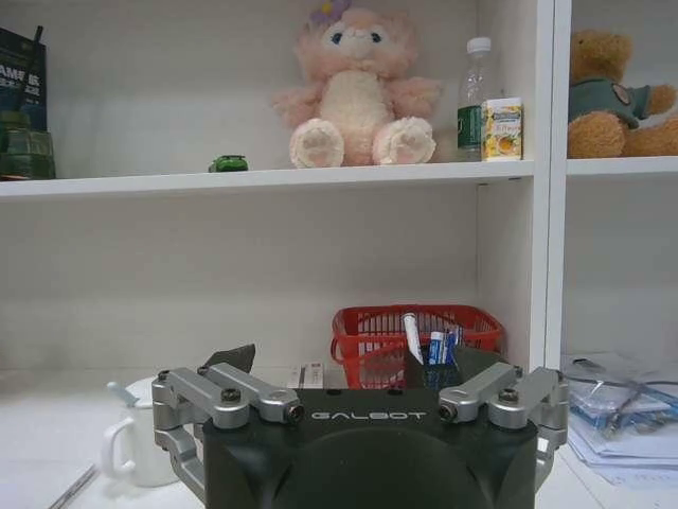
**The red basket at pixel (413,337) is further than the white mug at pixel (143,439) by how much?
a: 0.10 m b: 0.05 m**
a

**Compute the depth of the bottle at pixel (476,95) in camera coordinates.
a: 1.64 m b: 2.78 m c: 0.97 m d: 0.57 m**
d

**Is the point at (468,331) or is the point at (576,450) the farther one from the camera?
a: the point at (468,331) b: the point at (576,450)**
a

**hey which is further back, the point at (499,94) or the point at (599,245)
a: the point at (499,94) b: the point at (599,245)**
b

**Distance of the tiny green toy car at pixel (228,163) from camera < 0.4 m?
a: No b: Yes**
a

**The pink plush bear at pixel (355,89) is how far from the camera?
a: 0.59 m b: 2.68 m c: 1.26 m**
a

**distance from camera to the point at (39,438)?
a: 0.27 m b: 0.57 m**
b

**What depth would a depth sensor at the camera report for the point at (611,193)?
a: 0.36 m b: 0.72 m**
b

